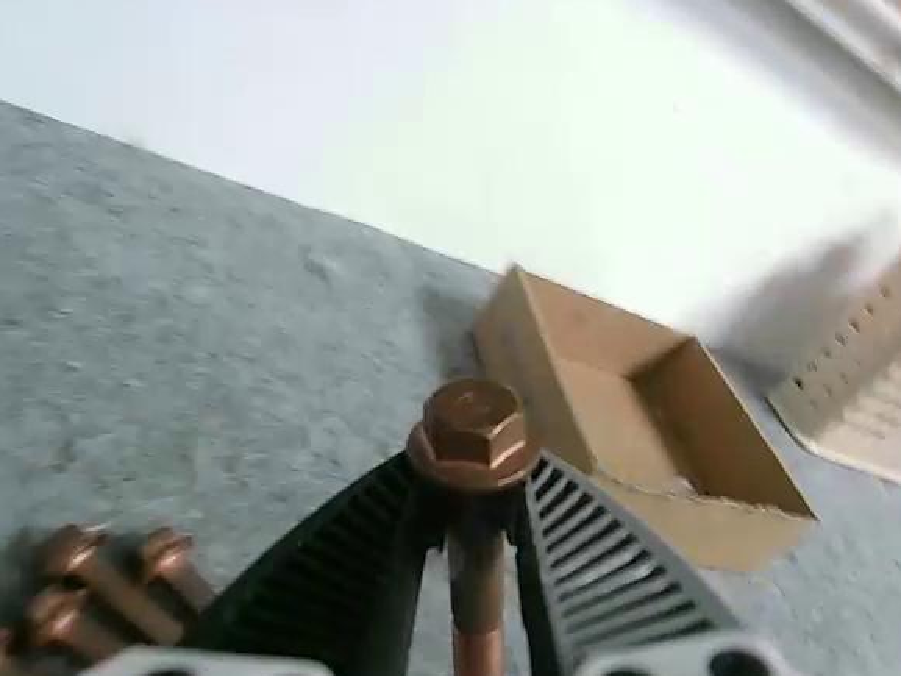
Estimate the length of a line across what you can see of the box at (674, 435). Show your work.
Physical size ≈ 21.9 cm
Edges: (493, 294), (800, 533)
Size in the image = √((800 − 493)² + (533 − 294)²) = 389 px
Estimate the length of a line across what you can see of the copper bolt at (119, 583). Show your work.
Physical size ≈ 4.4 cm
Edges: (50, 538), (179, 622)
Size in the image = √((179 − 50)² + (622 − 538)²) = 154 px
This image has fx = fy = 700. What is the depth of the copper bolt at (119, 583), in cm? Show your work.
Distance = focal length × physical size ÷ size in the image = 700 × 4.4 ÷ 154 = 20.0 cm
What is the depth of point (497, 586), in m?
0.129
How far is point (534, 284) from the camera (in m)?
0.441
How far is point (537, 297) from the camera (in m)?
0.450
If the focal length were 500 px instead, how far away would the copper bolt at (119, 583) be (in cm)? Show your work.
Distance = focal length × physical size ÷ size in the image = 500 × 4.4 ÷ 154 = 14.3 cm
